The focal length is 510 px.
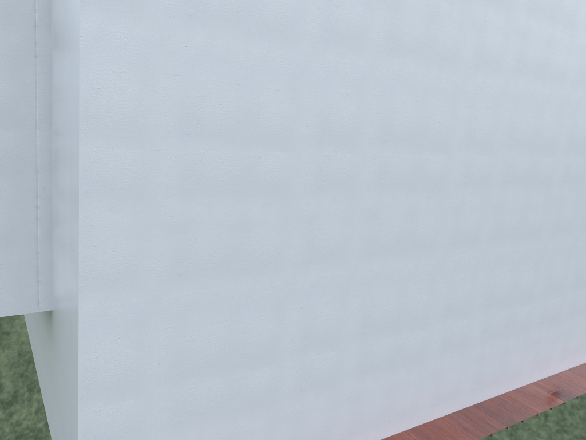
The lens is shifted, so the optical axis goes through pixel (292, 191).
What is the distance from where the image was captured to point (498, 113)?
8.91ft

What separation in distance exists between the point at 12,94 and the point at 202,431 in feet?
5.26

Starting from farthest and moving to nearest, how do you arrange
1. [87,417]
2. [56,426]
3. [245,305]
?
[56,426] → [245,305] → [87,417]

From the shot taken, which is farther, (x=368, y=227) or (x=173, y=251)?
(x=368, y=227)

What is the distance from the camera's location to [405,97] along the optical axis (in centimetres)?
235

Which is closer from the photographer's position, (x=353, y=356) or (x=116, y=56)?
(x=116, y=56)

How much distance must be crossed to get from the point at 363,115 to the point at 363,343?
1107 mm

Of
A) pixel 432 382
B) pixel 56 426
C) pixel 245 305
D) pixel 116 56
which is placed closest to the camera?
pixel 116 56

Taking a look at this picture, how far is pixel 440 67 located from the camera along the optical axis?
2435 mm

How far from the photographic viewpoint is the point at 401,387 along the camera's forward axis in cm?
269

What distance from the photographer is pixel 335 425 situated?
248 centimetres

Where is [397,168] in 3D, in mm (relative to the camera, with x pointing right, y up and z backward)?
(495, 108, -2400)

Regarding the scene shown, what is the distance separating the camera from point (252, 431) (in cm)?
221

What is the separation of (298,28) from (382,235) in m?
1.03

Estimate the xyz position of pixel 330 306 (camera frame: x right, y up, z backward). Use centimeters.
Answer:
(17, -53, -233)

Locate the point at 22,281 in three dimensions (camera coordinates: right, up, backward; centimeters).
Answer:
(-121, -40, -227)

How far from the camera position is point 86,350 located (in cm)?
177

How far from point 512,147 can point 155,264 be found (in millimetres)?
2053

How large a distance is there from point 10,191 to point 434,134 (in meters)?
1.96

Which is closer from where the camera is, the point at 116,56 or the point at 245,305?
the point at 116,56

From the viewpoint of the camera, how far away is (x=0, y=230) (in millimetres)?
2188

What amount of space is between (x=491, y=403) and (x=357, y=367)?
1167mm

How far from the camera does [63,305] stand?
6.68 ft
